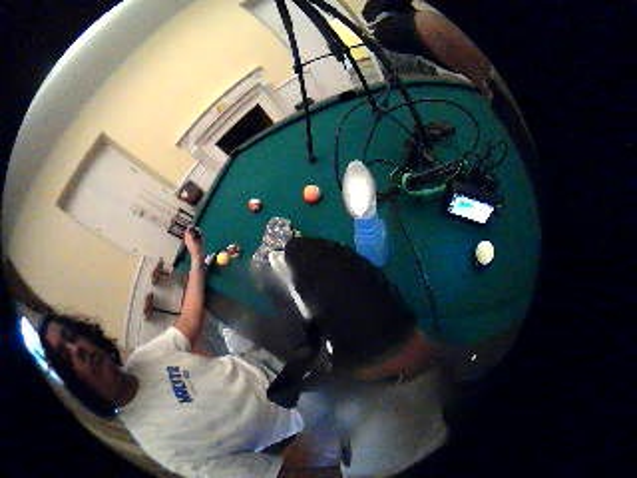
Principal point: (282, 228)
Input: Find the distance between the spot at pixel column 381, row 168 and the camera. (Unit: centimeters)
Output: 40.5cm
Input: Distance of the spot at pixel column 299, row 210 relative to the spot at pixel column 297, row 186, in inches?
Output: 4.9in
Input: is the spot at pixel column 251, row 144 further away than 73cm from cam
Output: yep
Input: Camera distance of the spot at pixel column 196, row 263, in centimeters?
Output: 62.3cm
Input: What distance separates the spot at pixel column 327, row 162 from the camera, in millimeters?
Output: 572mm
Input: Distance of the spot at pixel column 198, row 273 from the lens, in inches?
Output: 24.3in
